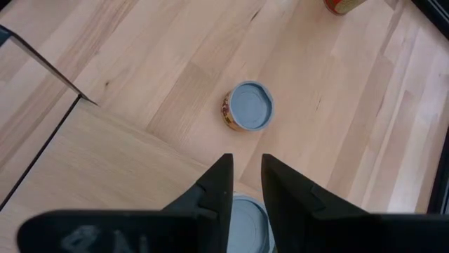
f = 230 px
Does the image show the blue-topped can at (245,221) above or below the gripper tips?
below

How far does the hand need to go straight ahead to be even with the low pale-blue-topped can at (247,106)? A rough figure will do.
roughly 19 cm

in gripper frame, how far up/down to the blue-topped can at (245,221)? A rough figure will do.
7 cm down

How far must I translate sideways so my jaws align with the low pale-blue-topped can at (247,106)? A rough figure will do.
2 cm to the right

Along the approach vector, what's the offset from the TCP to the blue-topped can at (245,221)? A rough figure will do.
roughly 4 cm

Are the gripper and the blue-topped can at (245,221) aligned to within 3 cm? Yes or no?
no

